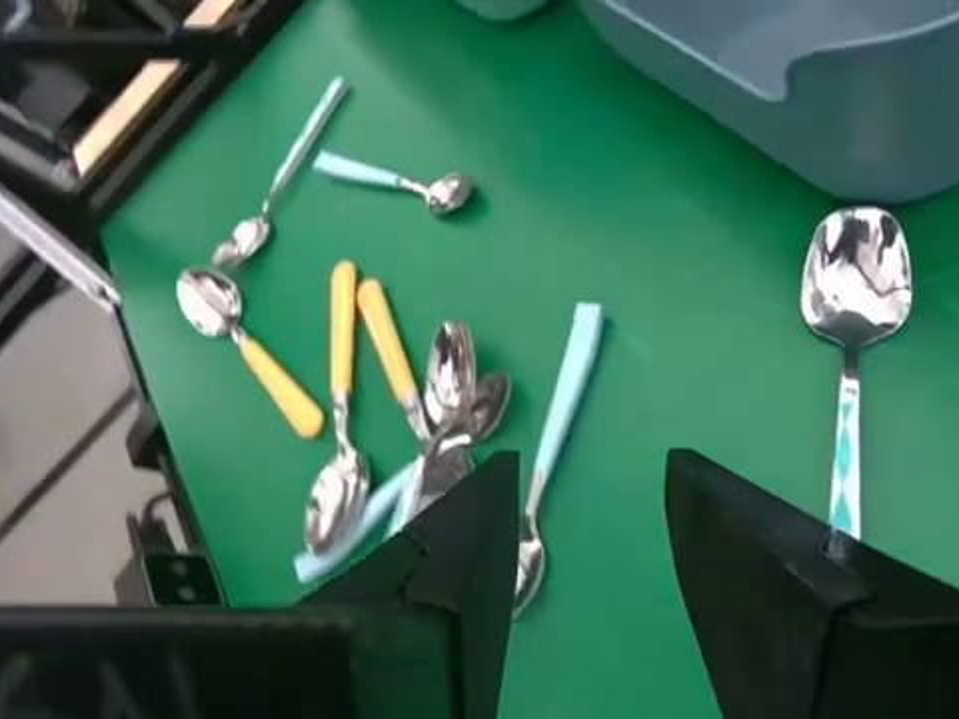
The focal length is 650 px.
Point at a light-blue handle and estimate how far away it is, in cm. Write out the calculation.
Location: (586, 330)
Opposite edges: (540, 497), (593, 305)
Apparent size = √((593 − 540)² + (497 − 305)²) = 199 px
Physical size ≈ 9.7 cm
Distance = focal length × physical size ÷ apparent size = 650 × 9.7 ÷ 199 = 31.7 cm
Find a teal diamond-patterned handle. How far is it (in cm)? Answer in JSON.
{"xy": [848, 480], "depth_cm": 24.4}
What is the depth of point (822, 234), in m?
0.27
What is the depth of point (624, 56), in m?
0.36
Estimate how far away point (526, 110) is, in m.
0.41
